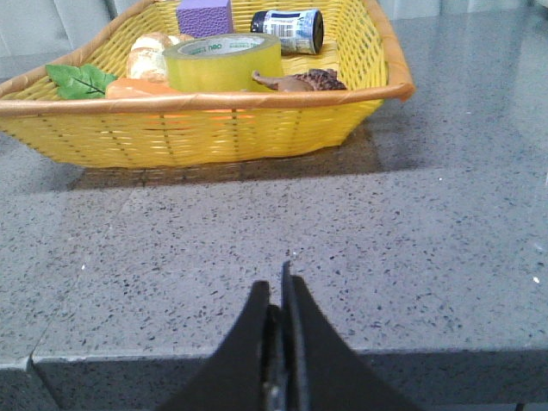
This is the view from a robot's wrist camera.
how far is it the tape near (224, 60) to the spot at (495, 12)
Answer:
Approx. 0.530 m
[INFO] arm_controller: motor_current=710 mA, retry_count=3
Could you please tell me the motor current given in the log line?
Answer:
710 mA
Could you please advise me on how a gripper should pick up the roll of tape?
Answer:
Grip it gently by its rim from above and lift it slowly, so that it doesn't catch on the items around it.
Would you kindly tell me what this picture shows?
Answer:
It shows a yellow basket holding assorted items on a speckled grey surface, with dark gripper tips at the bottom of the view.
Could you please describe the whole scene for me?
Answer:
A yellow basket with a tan rim sits on a speckled grey countertop. Inside it are a roll of yellowish tape, a purple block, a dark cylindrical container with a pale label, a green leaf-like item and a few other things. The dark tips of a gripper reach in from the bottom, and the counter in front of the basket is clear.
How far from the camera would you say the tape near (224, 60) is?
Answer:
Approx. 0.358 m
